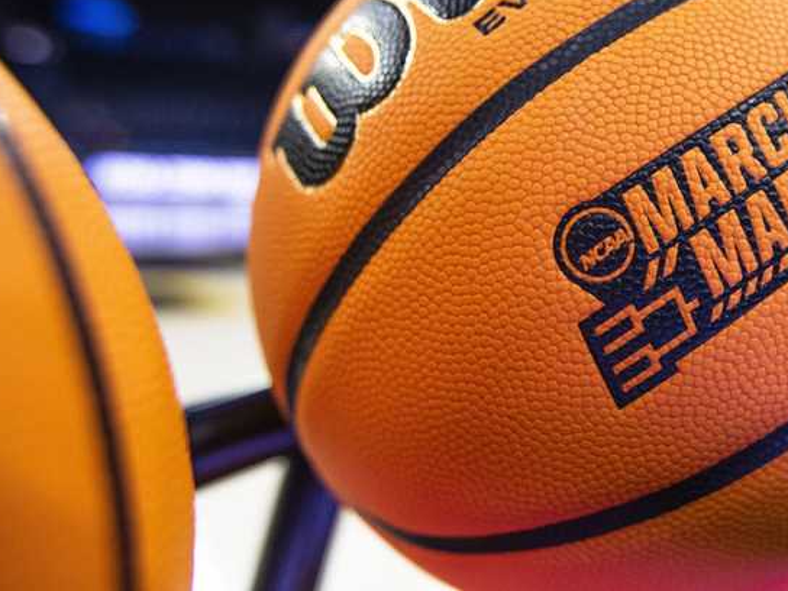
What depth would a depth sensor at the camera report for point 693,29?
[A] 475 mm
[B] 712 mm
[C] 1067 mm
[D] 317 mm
[A]
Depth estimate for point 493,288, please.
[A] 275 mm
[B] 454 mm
[B]
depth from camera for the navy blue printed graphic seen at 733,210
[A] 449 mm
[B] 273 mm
[A]
